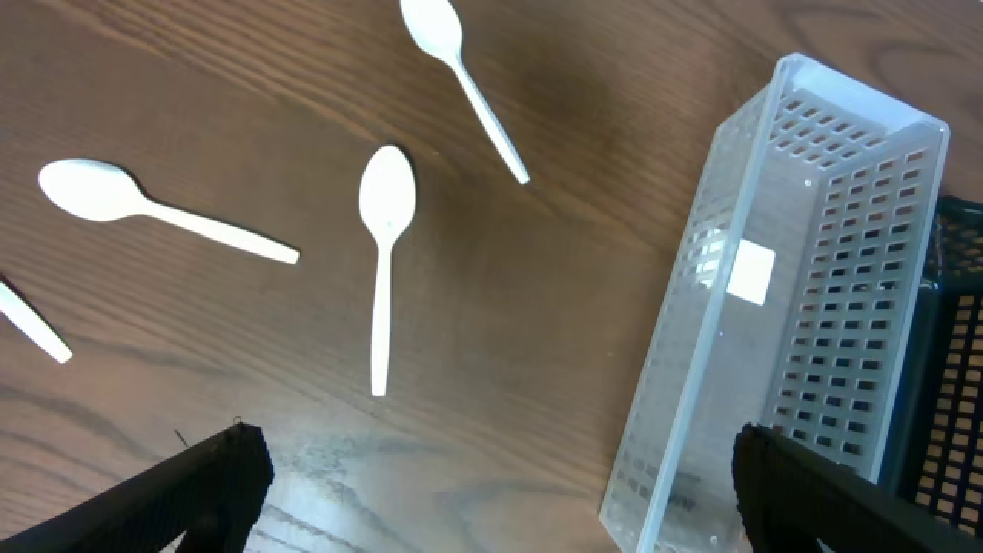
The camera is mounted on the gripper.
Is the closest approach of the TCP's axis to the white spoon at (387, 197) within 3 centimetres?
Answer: No.
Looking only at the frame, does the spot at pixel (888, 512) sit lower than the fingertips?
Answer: Yes.
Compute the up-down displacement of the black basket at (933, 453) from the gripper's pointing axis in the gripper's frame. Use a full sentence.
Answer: In the gripper's frame, the black basket sits relative to its pointing line, up or down, at 20.9 centimetres down.
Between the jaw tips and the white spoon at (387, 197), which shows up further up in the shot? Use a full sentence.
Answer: In the shot, the white spoon at (387, 197) appears further up.
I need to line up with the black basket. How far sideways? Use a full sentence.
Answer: I need to move sideways to line up with the black basket, and the move is 32.7 centimetres right.
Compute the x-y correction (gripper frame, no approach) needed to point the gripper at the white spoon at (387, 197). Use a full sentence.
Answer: The in-plane displacement from the gripper axis to the white spoon at (387, 197) amounts to 7.4 centimetres left and 3.0 centimetres down.
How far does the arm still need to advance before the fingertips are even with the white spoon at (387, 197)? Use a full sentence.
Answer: The approach-axis offset between the TCP and the white spoon at (387, 197) is 26.3 centimetres.
